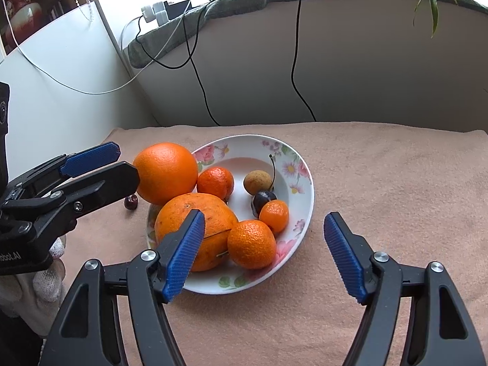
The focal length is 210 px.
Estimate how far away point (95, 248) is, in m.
0.221
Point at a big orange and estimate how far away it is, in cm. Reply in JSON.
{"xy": [167, 168], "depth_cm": 17.6}
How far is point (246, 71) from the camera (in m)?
0.401
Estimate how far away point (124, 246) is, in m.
0.217
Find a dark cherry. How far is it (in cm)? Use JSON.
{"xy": [261, 197], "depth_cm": 18.8}
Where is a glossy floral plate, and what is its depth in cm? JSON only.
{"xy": [243, 154], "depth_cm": 24.7}
